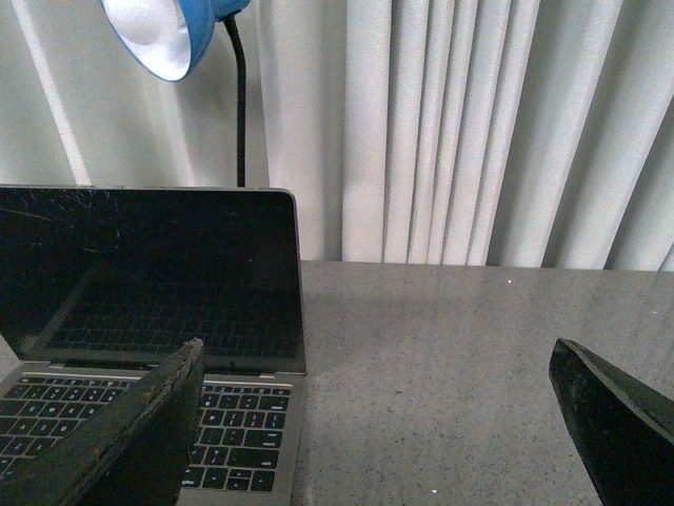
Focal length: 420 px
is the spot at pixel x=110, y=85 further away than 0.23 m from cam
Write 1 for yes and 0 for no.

1

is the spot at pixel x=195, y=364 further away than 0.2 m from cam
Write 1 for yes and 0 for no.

0

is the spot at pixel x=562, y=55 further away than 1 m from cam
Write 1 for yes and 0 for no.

0

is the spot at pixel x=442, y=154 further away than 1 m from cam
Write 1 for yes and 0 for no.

0

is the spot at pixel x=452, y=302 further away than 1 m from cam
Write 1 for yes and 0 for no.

0

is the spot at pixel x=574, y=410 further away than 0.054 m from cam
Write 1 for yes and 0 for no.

1

